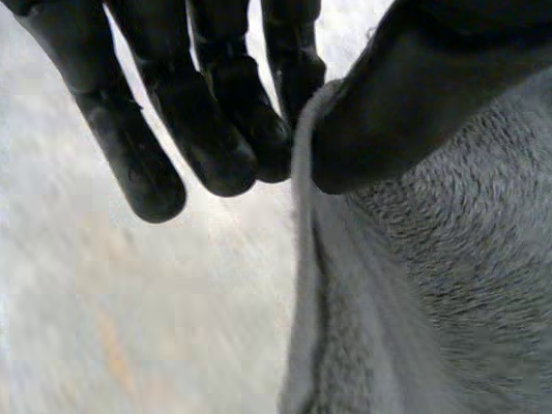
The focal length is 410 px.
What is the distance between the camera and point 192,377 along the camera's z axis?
0.470m

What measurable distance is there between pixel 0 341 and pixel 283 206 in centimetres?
40.0

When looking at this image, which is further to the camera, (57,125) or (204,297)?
(57,125)

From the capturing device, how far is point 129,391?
46.4 centimetres

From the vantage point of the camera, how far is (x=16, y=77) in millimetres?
737

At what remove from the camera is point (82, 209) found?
591 mm

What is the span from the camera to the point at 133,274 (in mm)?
536

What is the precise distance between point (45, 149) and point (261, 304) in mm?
437

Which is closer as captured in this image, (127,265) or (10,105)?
(127,265)

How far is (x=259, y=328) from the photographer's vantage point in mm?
496

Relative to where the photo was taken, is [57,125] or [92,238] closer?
[92,238]

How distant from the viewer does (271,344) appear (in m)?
0.487

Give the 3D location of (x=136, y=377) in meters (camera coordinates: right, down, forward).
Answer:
(-0.164, 0.201, 0.472)

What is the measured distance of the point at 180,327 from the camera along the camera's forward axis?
0.499 m

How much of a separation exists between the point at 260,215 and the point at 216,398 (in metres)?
0.242

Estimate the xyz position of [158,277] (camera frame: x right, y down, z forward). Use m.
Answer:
(-0.154, 0.093, 0.532)

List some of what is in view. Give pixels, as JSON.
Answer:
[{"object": "towel", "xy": [461, 305]}]

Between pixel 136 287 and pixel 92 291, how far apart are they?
0.188ft
